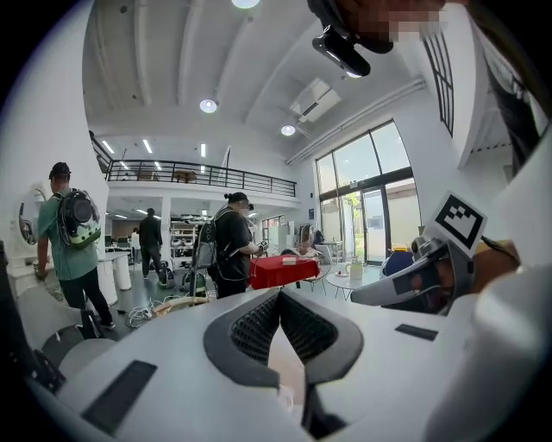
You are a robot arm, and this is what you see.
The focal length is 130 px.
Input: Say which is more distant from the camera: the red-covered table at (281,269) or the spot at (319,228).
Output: The spot at (319,228).
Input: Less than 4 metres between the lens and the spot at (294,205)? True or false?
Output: False.
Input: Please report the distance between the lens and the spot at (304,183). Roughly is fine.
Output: 5.7 metres.
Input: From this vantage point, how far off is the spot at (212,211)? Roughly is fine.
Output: 5.4 metres.
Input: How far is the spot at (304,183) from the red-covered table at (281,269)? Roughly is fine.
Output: 5.0 metres.
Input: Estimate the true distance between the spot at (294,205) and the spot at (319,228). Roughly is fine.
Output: 1.6 metres.
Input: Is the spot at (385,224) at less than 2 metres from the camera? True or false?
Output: False.
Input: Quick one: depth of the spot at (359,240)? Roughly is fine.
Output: 4.1 metres.
